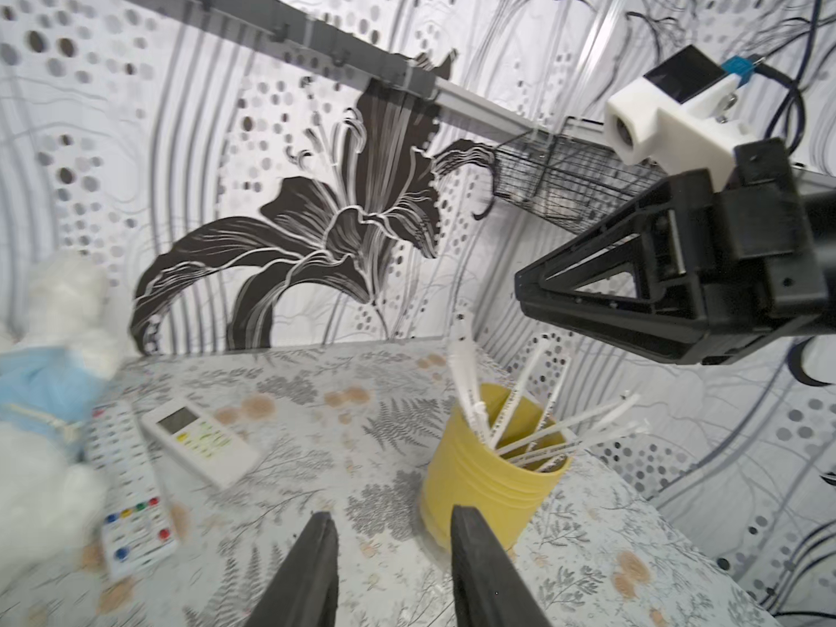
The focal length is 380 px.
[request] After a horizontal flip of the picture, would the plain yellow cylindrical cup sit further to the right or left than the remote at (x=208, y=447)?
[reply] left
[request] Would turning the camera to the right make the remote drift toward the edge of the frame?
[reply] yes
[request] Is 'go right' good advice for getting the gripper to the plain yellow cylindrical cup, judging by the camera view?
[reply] yes
